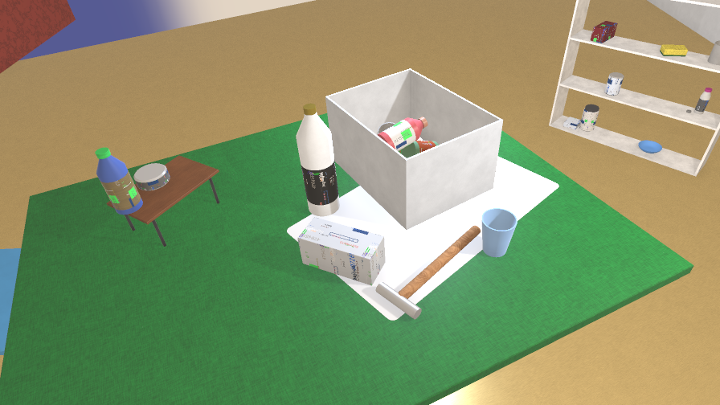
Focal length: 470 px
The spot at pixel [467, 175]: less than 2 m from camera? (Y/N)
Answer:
Y.
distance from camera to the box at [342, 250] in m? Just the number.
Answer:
1.04
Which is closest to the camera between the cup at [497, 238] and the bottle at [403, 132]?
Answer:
cup
